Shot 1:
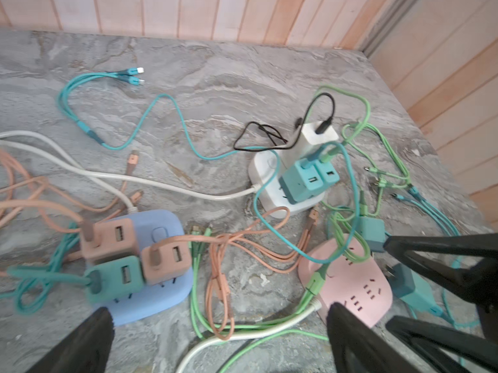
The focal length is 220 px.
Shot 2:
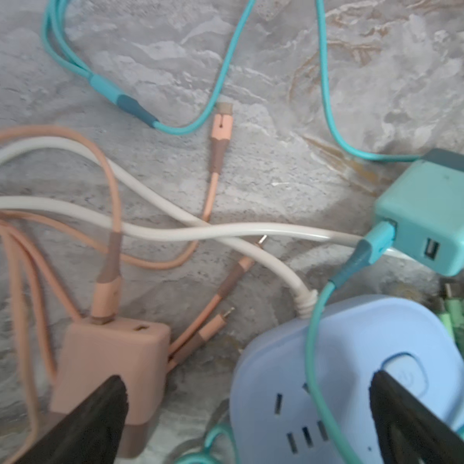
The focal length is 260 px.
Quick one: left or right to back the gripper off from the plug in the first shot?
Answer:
Right
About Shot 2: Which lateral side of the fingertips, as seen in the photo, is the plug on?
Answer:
Right
